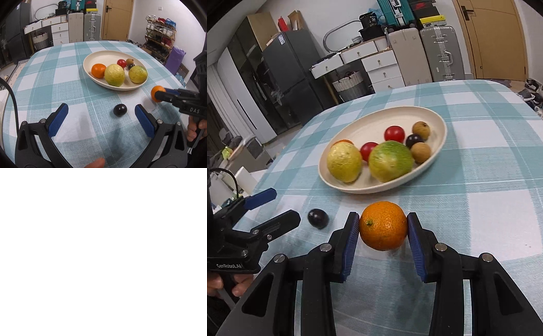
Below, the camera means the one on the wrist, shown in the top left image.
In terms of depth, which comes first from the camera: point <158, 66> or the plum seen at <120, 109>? The plum seen at <120, 109>
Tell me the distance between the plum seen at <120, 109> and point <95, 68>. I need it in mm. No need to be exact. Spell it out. One hundred thirty-three millimetres
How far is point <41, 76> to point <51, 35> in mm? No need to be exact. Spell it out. Two thousand one hundred sixty-one millimetres
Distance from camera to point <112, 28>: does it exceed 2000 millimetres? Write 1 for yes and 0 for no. 1
